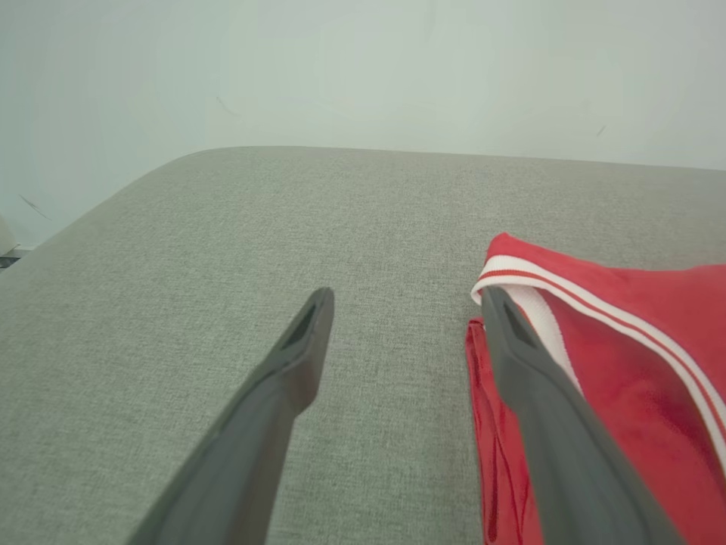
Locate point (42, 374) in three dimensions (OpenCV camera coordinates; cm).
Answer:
(-17.4, 5.5, 20.7)

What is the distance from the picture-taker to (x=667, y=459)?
115mm

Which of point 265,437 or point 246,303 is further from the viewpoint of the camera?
point 246,303

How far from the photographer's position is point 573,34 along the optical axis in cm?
47.5

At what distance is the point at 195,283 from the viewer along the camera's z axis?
0.25m

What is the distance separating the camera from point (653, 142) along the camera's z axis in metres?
0.53

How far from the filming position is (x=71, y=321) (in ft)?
0.77

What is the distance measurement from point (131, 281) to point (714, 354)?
1.075 feet

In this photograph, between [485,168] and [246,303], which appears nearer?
[246,303]

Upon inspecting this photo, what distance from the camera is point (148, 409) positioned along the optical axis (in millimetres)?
183

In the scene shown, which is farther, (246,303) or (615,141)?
(615,141)

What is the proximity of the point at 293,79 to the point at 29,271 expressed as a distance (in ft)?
1.39

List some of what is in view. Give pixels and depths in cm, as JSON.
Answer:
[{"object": "jersey", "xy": [676, 393], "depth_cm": 12.4}]

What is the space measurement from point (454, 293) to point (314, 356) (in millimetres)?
151

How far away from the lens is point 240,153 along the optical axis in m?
0.45

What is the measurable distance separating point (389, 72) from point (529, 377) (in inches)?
22.08

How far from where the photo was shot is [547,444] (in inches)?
2.57

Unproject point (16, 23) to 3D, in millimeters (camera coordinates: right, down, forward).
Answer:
(-511, -367, 565)
